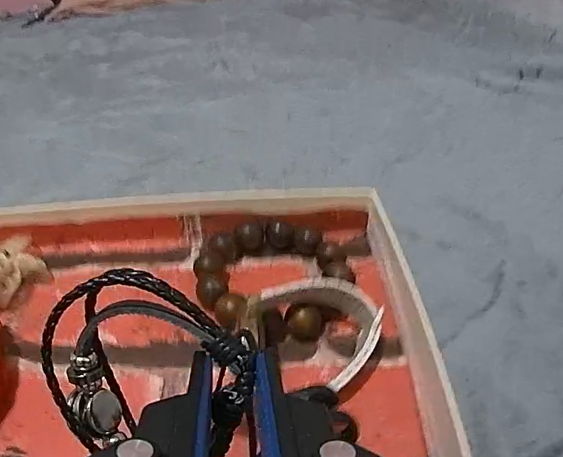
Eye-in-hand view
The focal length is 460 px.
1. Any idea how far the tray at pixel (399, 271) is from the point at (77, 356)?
17.1 cm.
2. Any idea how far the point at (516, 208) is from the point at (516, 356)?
14.9 cm.
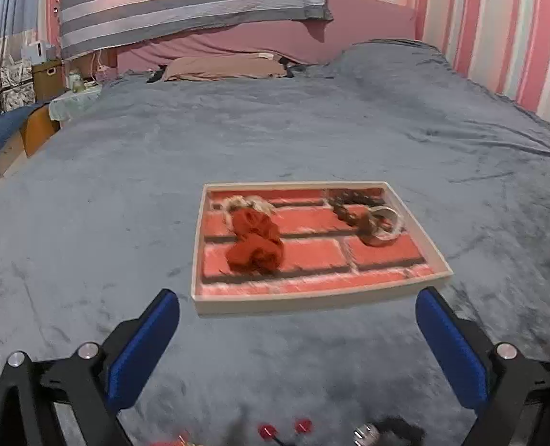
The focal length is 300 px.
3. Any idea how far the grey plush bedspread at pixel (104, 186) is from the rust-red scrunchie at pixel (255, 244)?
39.0 cm.
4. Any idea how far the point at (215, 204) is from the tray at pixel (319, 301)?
26.1 cm.
